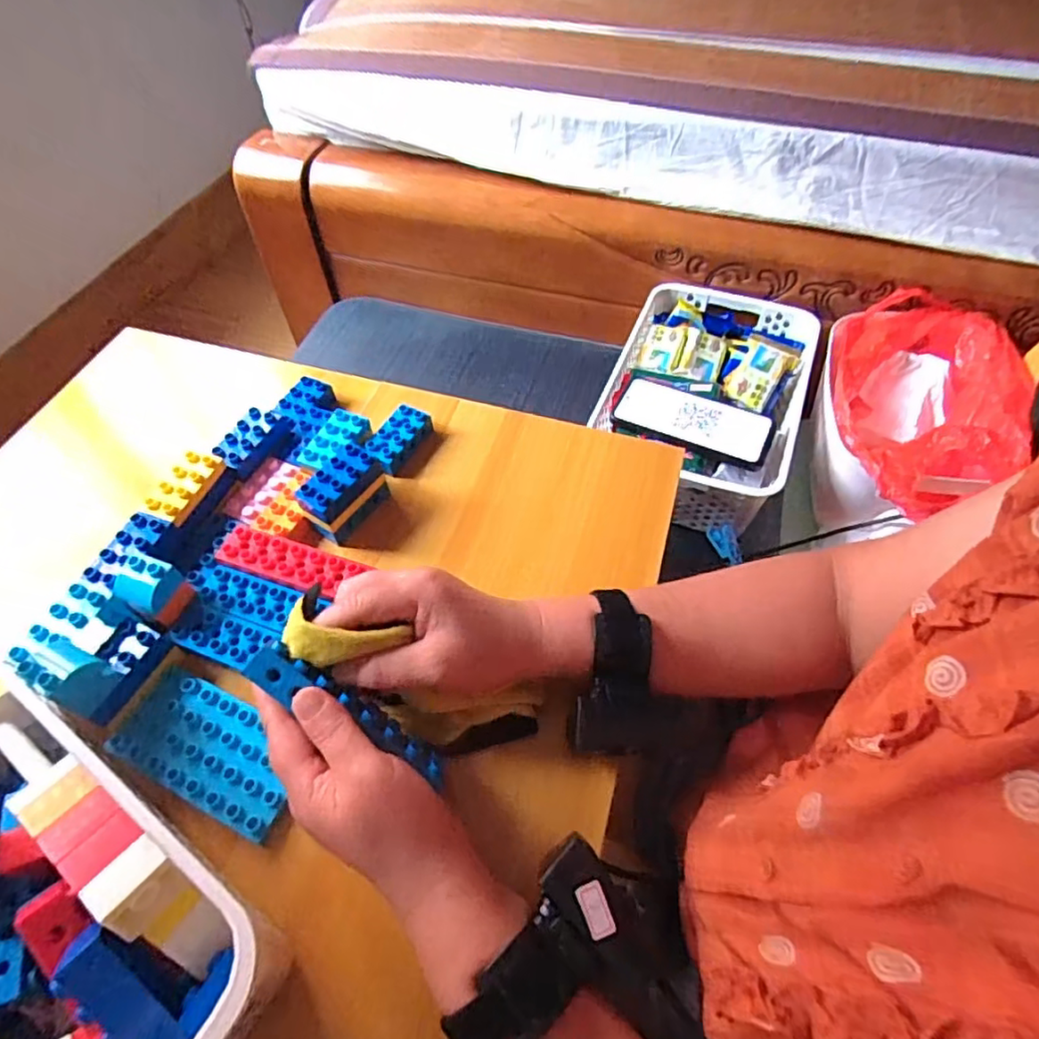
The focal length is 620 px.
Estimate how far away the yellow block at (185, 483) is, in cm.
46.6
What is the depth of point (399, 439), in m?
0.53
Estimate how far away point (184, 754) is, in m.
0.39
